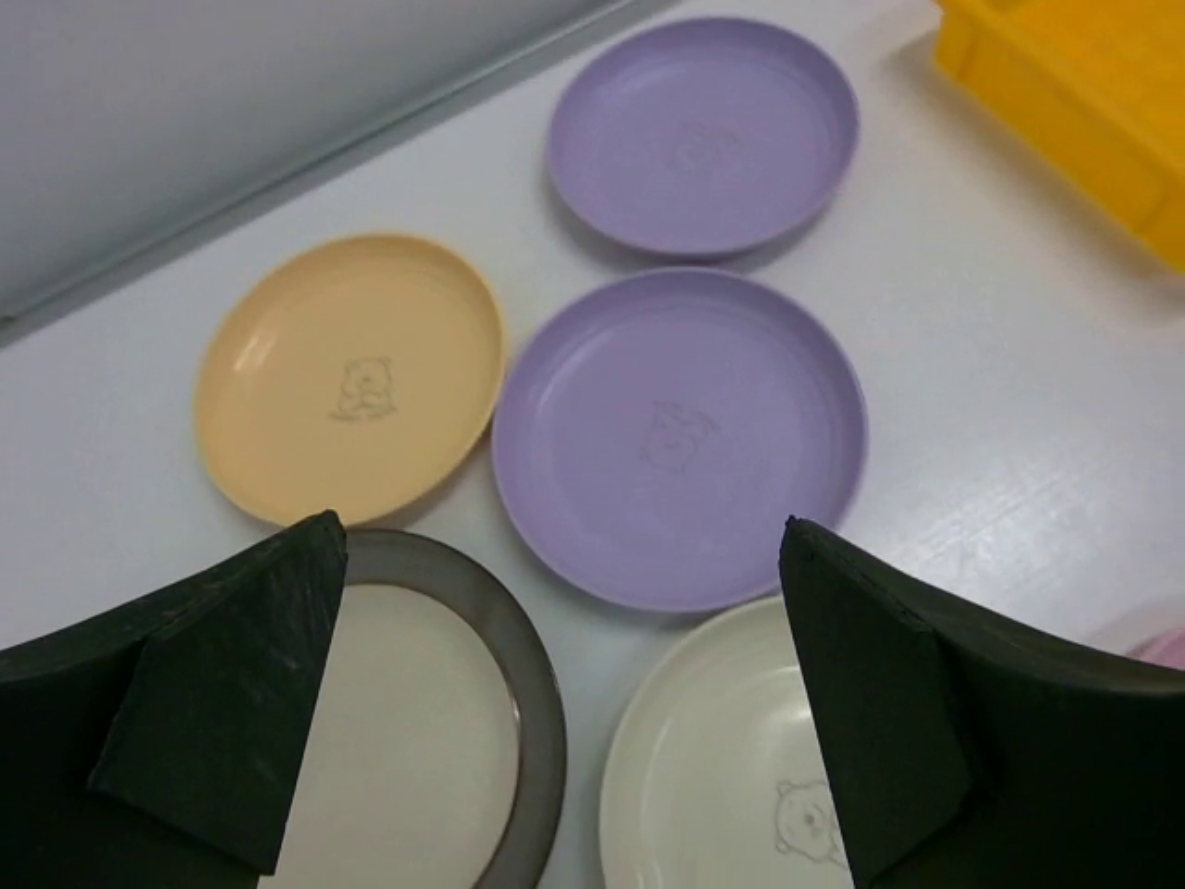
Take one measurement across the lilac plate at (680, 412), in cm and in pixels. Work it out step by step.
Physical span: about 20.3 cm
Opposite edges: (558, 571), (795, 306)
Apparent span = sqrt((795 - 558)^2 + (571 - 306)^2) = 356 px
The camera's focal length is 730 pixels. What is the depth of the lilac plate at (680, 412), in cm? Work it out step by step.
Distance = focal length * physical span / apparent span = 730 * 20.3 / 356 = 41.6 cm
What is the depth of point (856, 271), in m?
0.432
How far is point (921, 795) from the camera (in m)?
0.087
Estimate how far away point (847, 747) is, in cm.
11.1
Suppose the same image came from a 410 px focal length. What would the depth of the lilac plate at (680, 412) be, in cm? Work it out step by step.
Distance = focal length * physical span / apparent span = 410 * 20.3 / 356 = 23.4 cm
